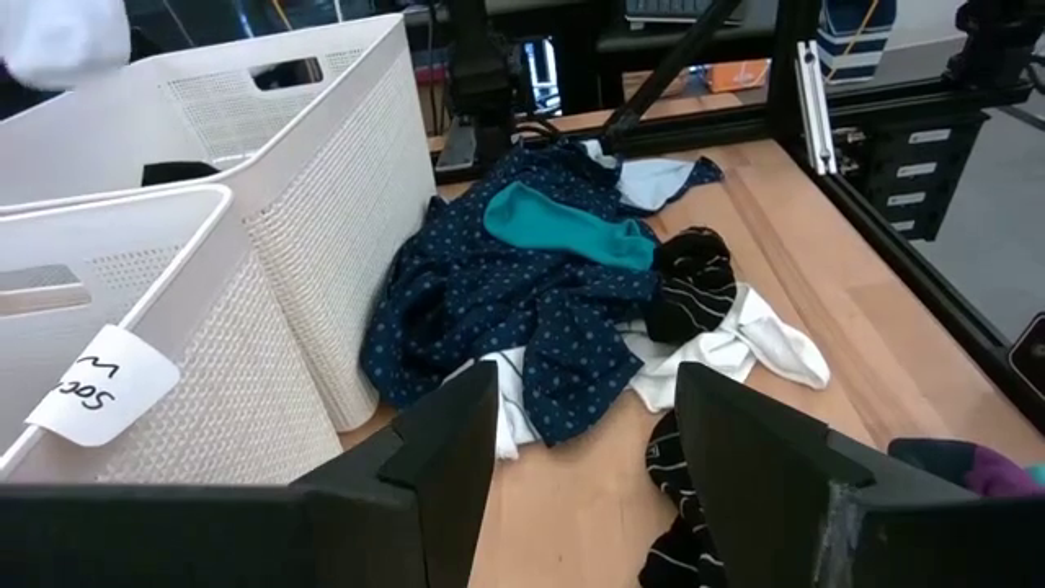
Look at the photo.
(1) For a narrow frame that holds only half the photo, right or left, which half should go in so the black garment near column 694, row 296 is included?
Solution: right
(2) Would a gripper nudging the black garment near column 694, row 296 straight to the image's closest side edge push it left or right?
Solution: right
